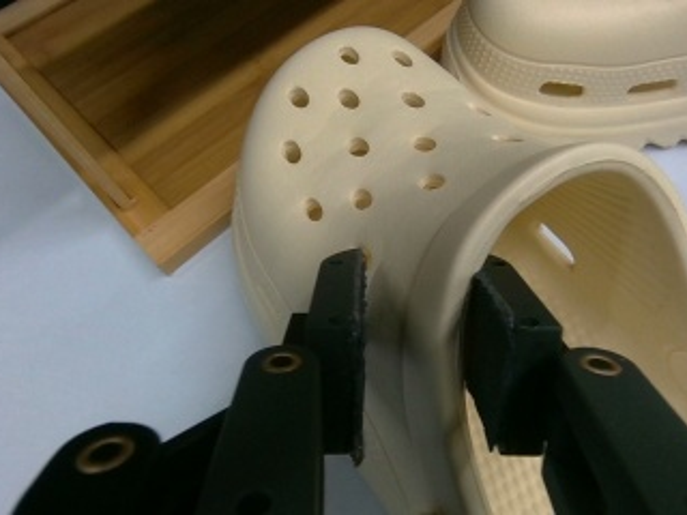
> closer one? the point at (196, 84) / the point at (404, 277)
The point at (404, 277).
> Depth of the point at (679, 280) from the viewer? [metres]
0.09 m.
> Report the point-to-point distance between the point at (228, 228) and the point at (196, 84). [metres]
0.09 m.
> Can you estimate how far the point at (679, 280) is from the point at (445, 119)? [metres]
0.07 m.
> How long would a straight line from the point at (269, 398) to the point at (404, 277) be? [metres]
0.04 m.
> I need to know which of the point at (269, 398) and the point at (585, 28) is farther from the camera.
The point at (585, 28).
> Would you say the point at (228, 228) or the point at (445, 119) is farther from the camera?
The point at (228, 228).
